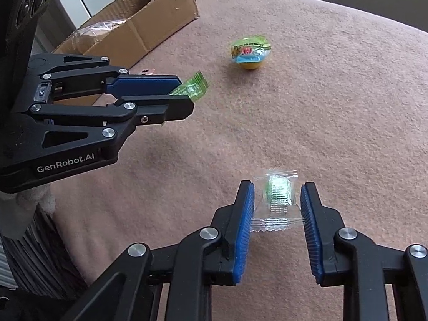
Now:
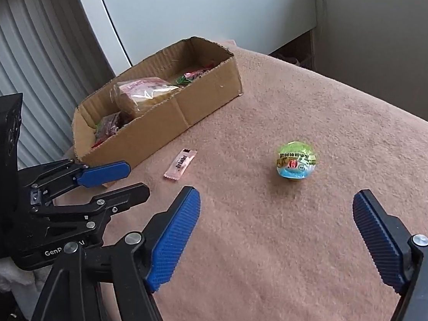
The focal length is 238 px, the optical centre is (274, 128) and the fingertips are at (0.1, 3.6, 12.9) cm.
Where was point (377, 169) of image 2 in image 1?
[338, 53]
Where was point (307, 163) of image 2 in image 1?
[261, 49]
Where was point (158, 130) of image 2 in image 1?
[117, 55]
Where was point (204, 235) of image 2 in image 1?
[160, 137]
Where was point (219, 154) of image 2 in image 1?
[175, 65]
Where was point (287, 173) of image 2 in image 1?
[242, 59]
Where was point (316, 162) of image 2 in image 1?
[271, 49]
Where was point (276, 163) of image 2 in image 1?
[231, 57]
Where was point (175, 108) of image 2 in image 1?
[133, 32]
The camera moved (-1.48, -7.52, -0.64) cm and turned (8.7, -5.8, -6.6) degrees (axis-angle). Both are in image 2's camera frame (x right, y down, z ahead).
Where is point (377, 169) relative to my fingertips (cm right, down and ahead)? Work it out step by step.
In image 1: (338, 53)
Lens distortion: too large to triangulate
Depth ~ 22.9 cm
Right of the camera ~ 10.8 cm
Down from the camera ~ 4.3 cm
Offset = (right, down, depth) - fingertips = (10.8, 4.3, 22.9) - (0.1, 3.6, 12.9) = (10.7, 0.7, 10.0) cm
Between the fingers? no
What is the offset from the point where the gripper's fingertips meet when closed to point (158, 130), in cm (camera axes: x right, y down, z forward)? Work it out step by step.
In image 1: (117, 55)
Lens distortion: too large to triangulate
Depth ~ 27.5 cm
Right of the camera ~ -14.7 cm
Down from the camera ~ 0.2 cm
Offset = (right, down, depth) - fingertips = (-14.7, 0.2, 27.5) - (0.1, 3.6, 12.9) = (-14.8, -3.4, 14.6) cm
Between the fingers? no
